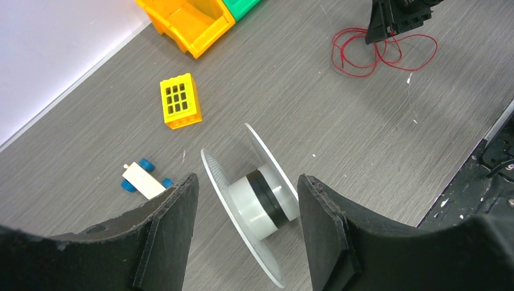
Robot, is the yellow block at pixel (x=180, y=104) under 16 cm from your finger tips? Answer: No
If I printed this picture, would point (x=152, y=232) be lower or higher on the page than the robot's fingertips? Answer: Lower
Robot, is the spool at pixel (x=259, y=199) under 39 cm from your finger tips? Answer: Yes
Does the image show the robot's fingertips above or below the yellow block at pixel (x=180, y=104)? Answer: Below
